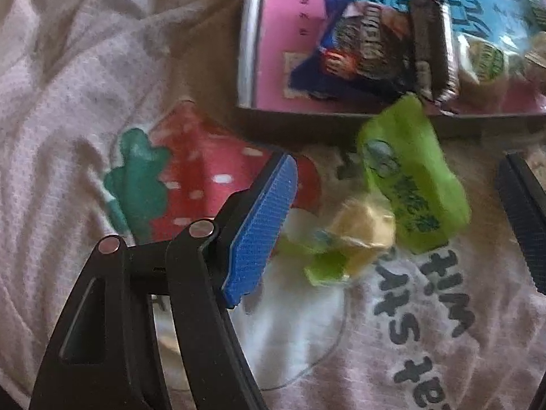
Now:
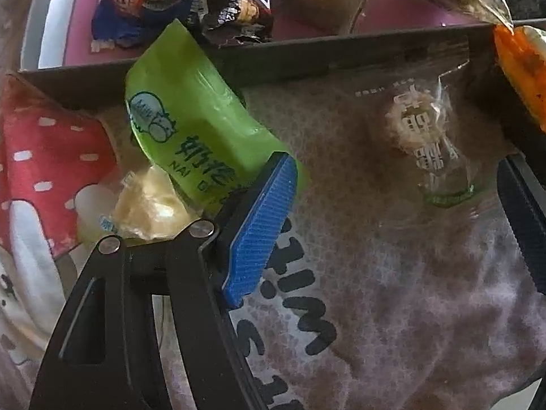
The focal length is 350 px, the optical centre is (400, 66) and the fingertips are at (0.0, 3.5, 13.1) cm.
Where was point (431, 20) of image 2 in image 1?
[537, 104]
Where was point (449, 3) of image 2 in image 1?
out of view
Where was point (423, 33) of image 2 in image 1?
[543, 115]
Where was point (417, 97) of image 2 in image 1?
[538, 158]
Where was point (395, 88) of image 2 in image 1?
[526, 151]
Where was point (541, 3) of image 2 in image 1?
out of view
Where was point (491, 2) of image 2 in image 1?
out of view
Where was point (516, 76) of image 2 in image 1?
out of view
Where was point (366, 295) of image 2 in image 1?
[499, 288]
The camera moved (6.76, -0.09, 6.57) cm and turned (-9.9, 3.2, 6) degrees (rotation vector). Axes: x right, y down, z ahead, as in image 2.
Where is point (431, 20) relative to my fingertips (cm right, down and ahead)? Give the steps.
Match in image 1: (537, 104)
Lens distortion: too large to triangulate
Depth by eye ≈ 16.7 cm
Right of the camera = (x - centre x) × depth / focal length = (431 - 400) × 16.7 / 350 = 1.5 cm
Down from the camera = (y - centre y) × depth / focal length = (20 - 66) × 16.7 / 350 = -2.2 cm
From the fingertips = (right, down, depth) - fingertips = (1.5, -2.2, 16.7) - (0.0, 3.5, 13.1) = (1.5, -5.7, 3.6) cm
If I closed now, would that point be between the fingertips? no
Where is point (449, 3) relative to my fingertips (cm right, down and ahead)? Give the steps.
Match in image 1: out of view, so can't triangulate
Depth by eye ≈ 14.2 cm
Right of the camera = (x - centre x) × depth / focal length = (449 - 400) × 14.2 / 350 = 2.0 cm
Down from the camera = (y - centre y) × depth / focal length = (3 - 66) × 14.2 / 350 = -2.6 cm
From the fingertips = (right, down, depth) - fingertips = (2.0, -2.6, 14.2) - (0.0, 3.5, 13.1) = (2.0, -6.1, 1.1) cm
If I closed now, would that point be between the fingertips? no
